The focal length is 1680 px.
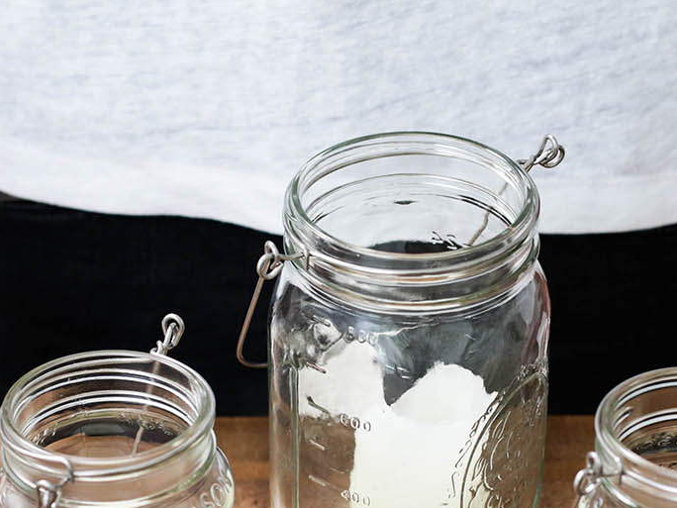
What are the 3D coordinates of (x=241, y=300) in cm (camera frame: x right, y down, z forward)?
(-7, 3, 113)

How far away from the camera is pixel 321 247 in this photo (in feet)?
2.55

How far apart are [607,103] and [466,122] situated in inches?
3.5

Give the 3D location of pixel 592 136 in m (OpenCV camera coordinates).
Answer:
(0.16, -0.07, 1.06)

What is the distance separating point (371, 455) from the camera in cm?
81

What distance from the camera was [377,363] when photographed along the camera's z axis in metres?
0.81

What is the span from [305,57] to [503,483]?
0.32m

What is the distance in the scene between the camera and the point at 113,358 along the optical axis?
0.79 meters

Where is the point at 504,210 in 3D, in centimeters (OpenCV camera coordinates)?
(8, -2, 85)

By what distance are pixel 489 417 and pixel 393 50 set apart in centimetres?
30

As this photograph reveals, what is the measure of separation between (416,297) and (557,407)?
0.42 metres

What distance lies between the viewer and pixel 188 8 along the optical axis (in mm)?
1035

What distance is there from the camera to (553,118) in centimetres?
106

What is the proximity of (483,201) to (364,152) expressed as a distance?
66 mm

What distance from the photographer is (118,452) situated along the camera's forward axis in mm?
817

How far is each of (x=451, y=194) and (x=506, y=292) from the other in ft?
0.28

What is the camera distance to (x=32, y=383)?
0.76 m

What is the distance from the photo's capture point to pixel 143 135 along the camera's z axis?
1.07 m
